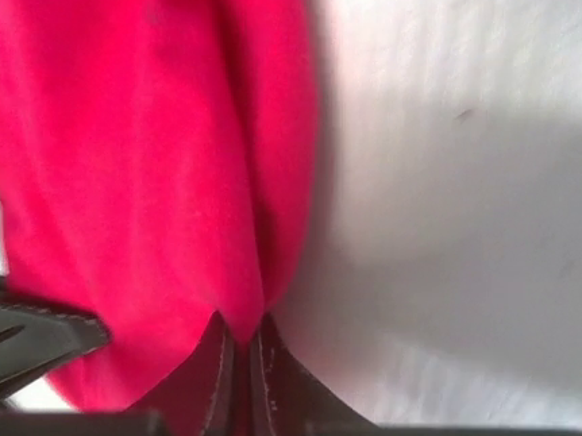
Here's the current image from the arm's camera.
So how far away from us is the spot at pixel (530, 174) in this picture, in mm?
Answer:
Approximately 115mm.
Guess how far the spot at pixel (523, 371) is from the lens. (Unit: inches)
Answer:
I'd say 5.1in.
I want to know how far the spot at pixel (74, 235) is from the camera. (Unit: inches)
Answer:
I'd estimate 8.0in.
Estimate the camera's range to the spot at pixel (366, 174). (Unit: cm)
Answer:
The depth is 13.8cm.
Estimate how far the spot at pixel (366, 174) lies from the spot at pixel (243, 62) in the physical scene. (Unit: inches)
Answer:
Around 1.6in.
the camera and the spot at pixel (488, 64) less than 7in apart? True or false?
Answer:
true
